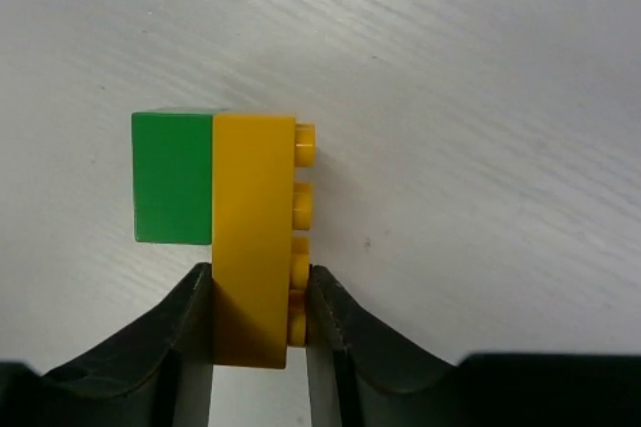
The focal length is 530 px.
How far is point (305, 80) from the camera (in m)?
0.17
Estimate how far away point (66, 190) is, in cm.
19.2
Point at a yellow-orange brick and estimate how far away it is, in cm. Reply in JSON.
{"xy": [255, 205], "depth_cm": 12.3}
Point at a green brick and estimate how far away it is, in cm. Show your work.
Pixel: (173, 178)
Opposite edges: (174, 113), (174, 242)
Apparent size = 242 - 113 = 129 px
Physical size ≈ 3.1 cm
Depth = focal length · physical size / apparent size = 530 · 3.1 / 129 = 12.7 cm
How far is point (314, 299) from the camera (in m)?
0.12
